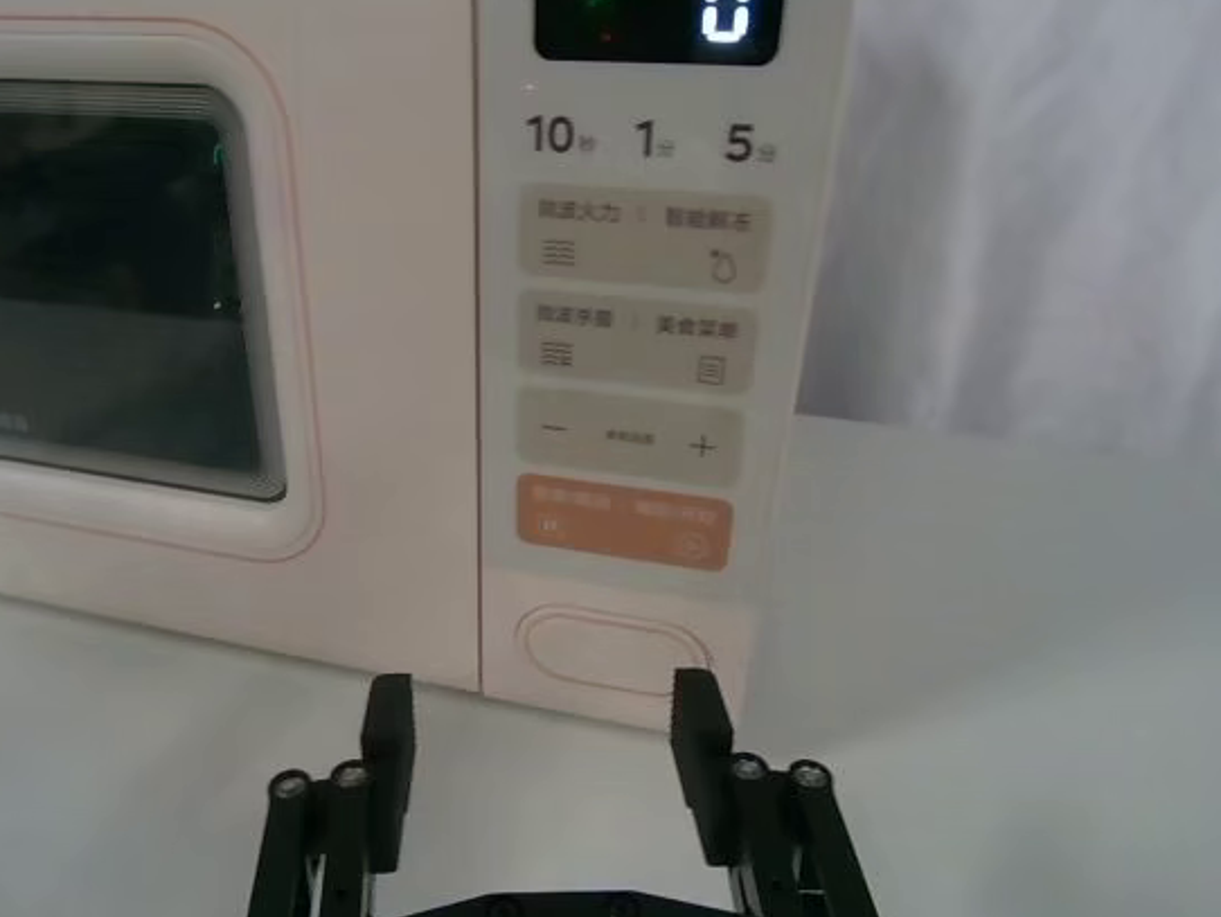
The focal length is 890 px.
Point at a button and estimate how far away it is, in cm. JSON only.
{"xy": [589, 431], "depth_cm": 23.3}
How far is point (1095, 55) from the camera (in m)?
0.456
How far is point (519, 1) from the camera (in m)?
0.192
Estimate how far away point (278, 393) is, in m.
0.259
